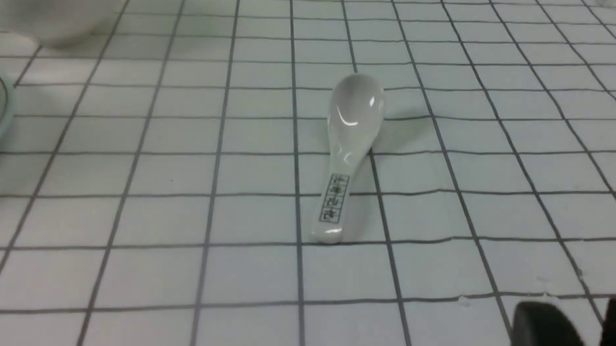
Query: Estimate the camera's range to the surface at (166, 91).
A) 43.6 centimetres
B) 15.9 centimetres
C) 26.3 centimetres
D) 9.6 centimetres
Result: A
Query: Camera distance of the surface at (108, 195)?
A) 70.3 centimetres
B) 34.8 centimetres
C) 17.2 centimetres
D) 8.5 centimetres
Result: B
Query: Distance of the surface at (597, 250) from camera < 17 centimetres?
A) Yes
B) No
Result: B
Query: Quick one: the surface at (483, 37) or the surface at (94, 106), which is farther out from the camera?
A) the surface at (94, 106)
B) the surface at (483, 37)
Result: B
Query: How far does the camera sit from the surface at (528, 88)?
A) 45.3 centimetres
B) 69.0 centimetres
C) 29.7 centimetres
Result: A
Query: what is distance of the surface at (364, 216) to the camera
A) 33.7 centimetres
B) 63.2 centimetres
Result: A
